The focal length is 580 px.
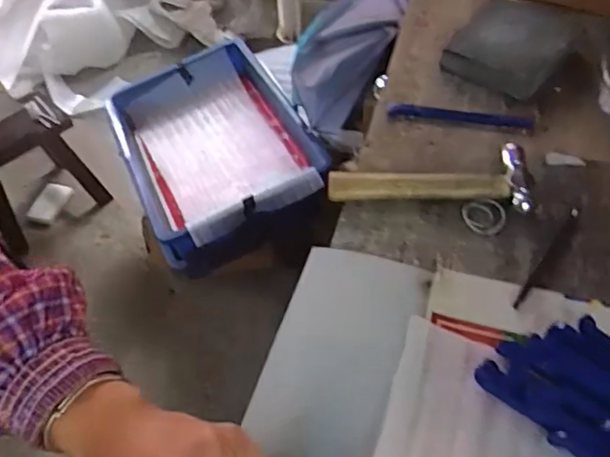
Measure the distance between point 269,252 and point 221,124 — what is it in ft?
0.834

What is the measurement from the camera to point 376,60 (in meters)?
0.814

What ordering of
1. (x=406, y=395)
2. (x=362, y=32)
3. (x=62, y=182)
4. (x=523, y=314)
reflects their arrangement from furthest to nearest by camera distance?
1. (x=62, y=182)
2. (x=362, y=32)
3. (x=523, y=314)
4. (x=406, y=395)

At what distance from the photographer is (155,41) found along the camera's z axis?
1.592m

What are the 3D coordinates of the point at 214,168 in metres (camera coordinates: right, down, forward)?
(-0.158, -0.104, 1.001)

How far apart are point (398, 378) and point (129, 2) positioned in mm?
1619

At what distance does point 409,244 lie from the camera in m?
0.425

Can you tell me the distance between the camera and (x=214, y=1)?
66.87 inches

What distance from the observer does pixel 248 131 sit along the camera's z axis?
1.045 meters

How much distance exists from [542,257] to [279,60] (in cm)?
115.8

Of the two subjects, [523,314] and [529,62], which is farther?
[529,62]

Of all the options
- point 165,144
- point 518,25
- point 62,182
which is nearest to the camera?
point 518,25

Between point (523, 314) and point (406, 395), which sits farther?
point (523, 314)

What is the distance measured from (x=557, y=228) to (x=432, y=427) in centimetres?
18.7

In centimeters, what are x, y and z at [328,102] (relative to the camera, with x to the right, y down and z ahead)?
(3.4, -18.4, 84.3)

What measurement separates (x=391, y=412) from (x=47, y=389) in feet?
0.614

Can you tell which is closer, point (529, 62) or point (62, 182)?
point (529, 62)

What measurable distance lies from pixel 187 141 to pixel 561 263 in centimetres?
78.5

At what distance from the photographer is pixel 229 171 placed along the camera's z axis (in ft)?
3.253

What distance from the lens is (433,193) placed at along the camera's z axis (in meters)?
0.438

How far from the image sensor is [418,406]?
334 mm

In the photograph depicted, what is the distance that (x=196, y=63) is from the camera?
3.596 feet

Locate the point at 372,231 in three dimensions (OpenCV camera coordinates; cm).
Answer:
(5.1, 0.2, 43.3)
